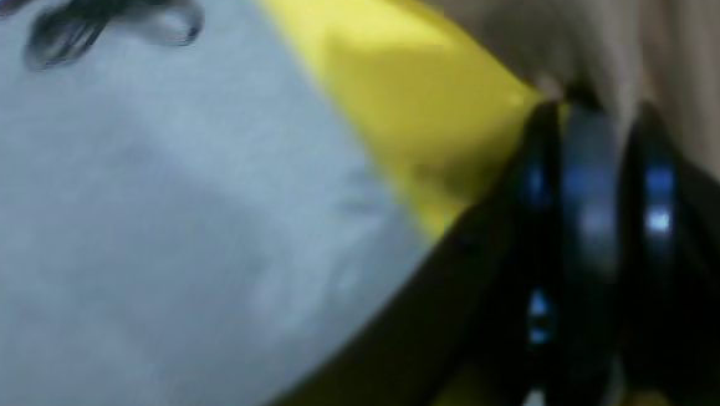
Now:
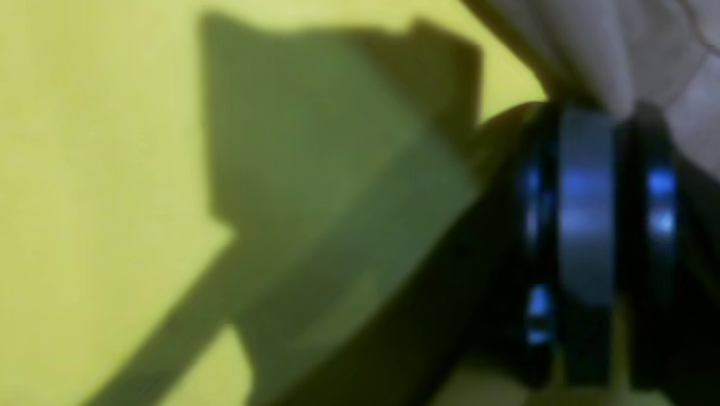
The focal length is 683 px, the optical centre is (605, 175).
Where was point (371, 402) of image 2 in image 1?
on the gripper
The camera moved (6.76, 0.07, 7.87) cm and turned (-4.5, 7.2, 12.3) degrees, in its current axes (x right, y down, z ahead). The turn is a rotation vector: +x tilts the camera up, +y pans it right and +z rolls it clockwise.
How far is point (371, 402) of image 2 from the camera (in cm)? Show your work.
Same point in image 1: it moves with the camera, so can't triangulate
Estimated depth ≈ 6.0 cm
